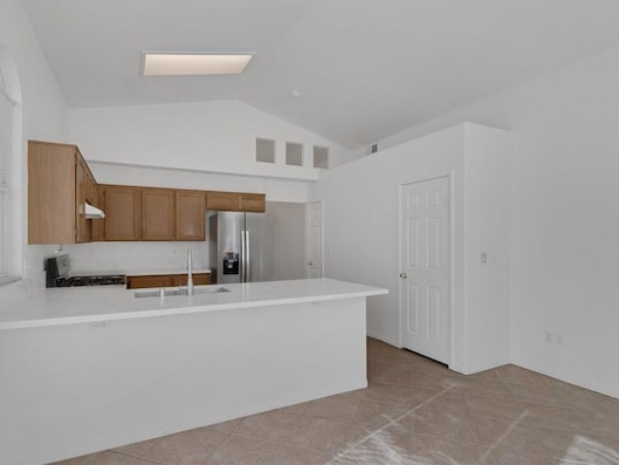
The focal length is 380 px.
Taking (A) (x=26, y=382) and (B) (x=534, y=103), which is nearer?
(A) (x=26, y=382)

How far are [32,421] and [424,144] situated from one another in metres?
4.06

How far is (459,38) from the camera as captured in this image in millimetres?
3339

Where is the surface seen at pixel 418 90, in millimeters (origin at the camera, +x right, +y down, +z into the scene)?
(1240, -1615, 4333)

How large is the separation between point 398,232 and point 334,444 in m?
2.66

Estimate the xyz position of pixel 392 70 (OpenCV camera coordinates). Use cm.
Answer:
(89, -173, 405)

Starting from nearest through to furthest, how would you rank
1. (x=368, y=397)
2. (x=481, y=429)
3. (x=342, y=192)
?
(x=481, y=429)
(x=368, y=397)
(x=342, y=192)

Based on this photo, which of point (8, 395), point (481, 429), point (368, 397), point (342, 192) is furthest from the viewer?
point (342, 192)

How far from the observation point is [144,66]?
3.63 meters

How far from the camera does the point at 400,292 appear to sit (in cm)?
454

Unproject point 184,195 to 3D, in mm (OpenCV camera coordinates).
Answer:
(-1848, -553, 5563)

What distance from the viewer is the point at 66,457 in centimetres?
228

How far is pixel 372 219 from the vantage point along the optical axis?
4992 mm

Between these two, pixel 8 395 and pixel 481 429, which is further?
pixel 481 429

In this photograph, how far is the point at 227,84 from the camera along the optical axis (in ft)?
15.6

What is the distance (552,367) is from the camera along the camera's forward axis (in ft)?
12.0

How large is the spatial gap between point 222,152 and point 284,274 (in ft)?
8.76

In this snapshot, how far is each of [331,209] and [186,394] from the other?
3.75 m

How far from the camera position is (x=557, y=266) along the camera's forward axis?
11.8ft

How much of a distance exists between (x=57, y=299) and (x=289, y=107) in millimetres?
3887

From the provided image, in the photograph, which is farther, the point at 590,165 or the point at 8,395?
the point at 590,165

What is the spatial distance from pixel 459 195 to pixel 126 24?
322 cm

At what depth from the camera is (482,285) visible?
3843 millimetres
